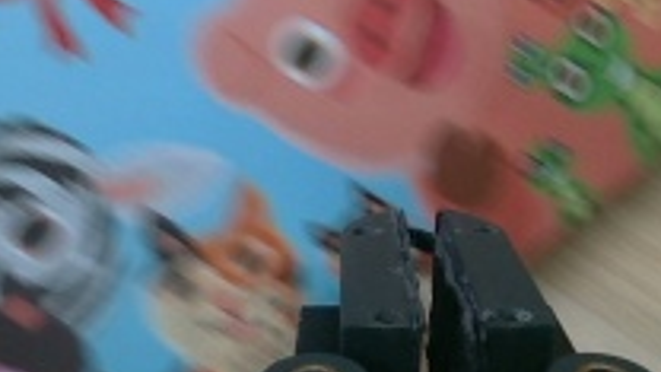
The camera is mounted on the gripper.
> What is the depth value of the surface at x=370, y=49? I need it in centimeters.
11.8 cm.
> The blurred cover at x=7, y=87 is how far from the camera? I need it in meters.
0.093 m.
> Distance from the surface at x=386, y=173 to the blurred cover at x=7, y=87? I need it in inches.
2.2 in.
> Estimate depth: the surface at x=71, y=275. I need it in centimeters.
9.4 cm.
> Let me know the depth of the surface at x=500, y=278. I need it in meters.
0.076 m.
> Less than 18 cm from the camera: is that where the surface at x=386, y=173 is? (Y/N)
Y.
